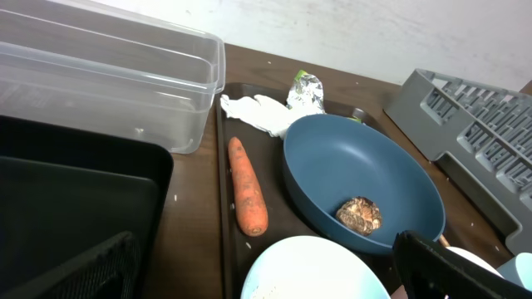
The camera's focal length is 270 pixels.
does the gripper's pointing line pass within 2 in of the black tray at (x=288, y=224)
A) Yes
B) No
B
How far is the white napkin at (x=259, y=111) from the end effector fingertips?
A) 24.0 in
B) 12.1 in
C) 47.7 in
B
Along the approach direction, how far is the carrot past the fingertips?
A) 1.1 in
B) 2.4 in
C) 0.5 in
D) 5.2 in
D
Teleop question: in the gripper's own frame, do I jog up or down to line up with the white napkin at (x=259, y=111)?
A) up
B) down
B
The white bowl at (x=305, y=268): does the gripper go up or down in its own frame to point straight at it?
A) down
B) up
A
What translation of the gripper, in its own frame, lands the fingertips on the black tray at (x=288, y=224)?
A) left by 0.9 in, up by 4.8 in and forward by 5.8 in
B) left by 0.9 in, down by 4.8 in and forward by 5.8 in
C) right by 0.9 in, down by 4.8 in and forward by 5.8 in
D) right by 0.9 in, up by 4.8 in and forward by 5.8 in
C
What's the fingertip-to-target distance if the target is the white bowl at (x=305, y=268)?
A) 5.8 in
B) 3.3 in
A
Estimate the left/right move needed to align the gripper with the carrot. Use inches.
Left by 0.6 in
